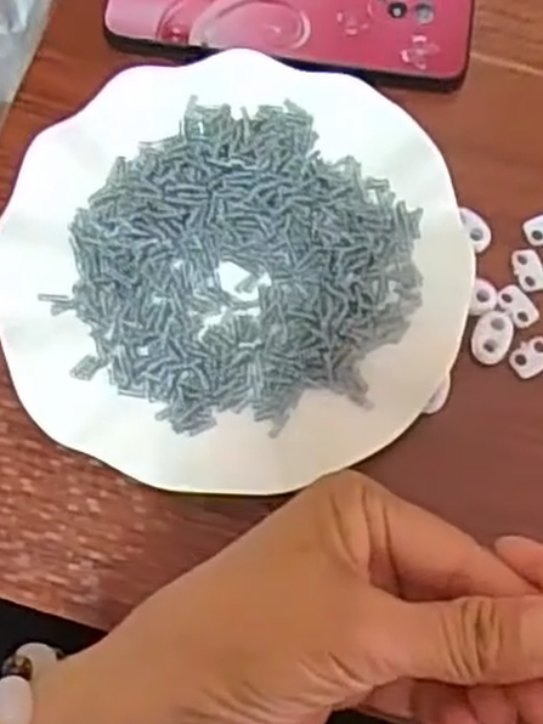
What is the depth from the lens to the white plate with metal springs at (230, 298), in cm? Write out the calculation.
Edge pixels: (0, 263), (476, 263)
True size across the line of sight ≈ 20.1 cm
Size in pixels = 476 - 0 = 476 px
Focal length ≈ 950 px
Depth = focal length · true size / size in pixels = 950 · 20.1 / 476 = 40.1 cm
